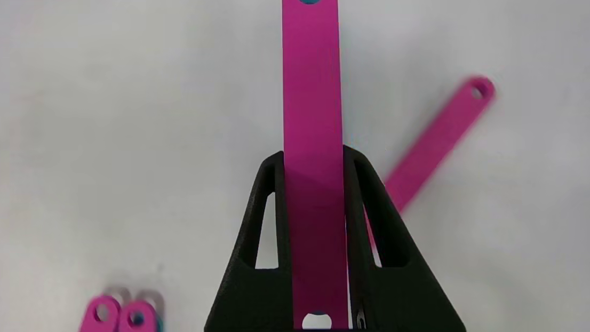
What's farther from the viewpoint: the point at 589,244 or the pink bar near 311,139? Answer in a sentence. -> The point at 589,244 is farther.
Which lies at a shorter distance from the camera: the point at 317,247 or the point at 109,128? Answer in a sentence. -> That would be the point at 317,247.
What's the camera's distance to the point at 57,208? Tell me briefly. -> About 20.6 cm from the camera.
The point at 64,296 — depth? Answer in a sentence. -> The depth is 19.7 cm.
